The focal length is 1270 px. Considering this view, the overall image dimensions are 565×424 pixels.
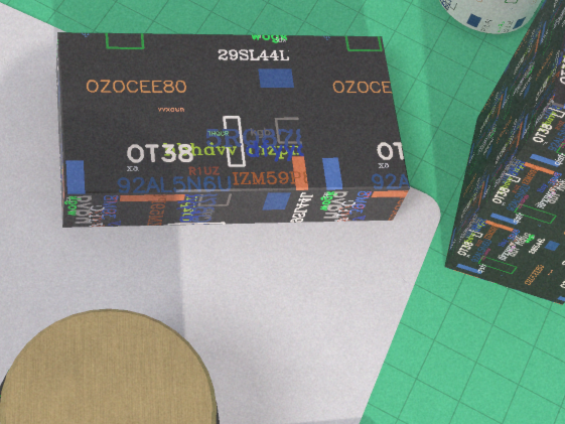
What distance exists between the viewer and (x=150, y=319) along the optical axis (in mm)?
498

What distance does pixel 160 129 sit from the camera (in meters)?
0.623

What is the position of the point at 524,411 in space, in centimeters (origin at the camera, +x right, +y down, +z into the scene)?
(11.9, 9.8, 62.6)

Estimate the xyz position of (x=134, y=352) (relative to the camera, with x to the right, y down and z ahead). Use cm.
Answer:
(-5.7, 5.4, 49.0)

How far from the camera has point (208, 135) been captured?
2.054ft

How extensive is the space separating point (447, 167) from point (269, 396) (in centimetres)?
16.8

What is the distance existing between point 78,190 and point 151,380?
0.143 metres

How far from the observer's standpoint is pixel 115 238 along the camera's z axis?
2.069 feet

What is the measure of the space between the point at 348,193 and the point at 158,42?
0.124m

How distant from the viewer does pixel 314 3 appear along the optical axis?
28.51 inches

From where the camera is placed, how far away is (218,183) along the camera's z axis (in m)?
0.614

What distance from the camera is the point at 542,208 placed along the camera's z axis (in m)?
0.589

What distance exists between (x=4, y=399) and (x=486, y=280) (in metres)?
0.280

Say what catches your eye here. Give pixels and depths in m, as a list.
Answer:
- box (226, 129): 0.630 m
- jar (104, 418): 0.476 m

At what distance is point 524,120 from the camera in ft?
1.866
